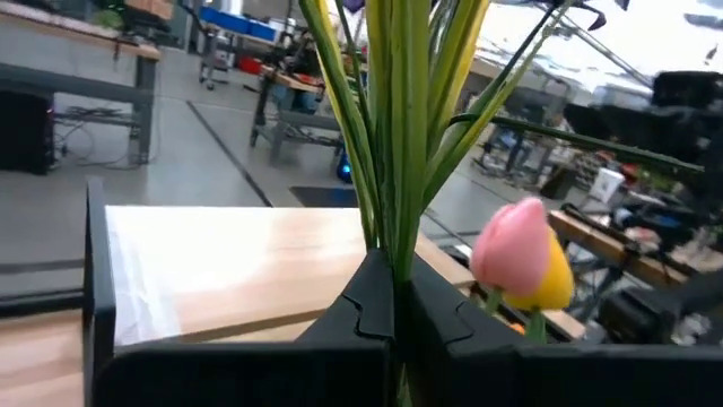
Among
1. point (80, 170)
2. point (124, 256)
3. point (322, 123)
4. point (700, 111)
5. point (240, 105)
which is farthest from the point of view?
point (240, 105)

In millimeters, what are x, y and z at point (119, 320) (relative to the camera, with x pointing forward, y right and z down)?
(253, -172, 80)

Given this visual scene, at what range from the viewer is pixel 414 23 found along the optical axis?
8.7 cm

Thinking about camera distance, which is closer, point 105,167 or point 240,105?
point 105,167

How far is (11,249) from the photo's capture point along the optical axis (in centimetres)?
162.9

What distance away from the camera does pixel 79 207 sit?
6.711 feet

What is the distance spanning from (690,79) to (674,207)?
1.18 meters

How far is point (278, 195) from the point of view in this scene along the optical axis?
9.664 ft

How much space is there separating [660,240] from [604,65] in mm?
3175

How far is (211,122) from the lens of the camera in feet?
13.56

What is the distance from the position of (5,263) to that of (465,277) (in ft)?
6.50

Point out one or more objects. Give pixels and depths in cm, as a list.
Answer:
- yellow tulip [555,280]: 16.8 cm

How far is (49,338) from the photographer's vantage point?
38.1 centimetres

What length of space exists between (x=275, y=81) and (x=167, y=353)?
3.72 meters

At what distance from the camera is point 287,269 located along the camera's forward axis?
37.0 cm

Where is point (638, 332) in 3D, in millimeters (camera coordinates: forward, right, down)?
(524, 398, 183)

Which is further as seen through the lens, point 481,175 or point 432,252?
point 481,175

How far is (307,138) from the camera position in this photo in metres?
3.73
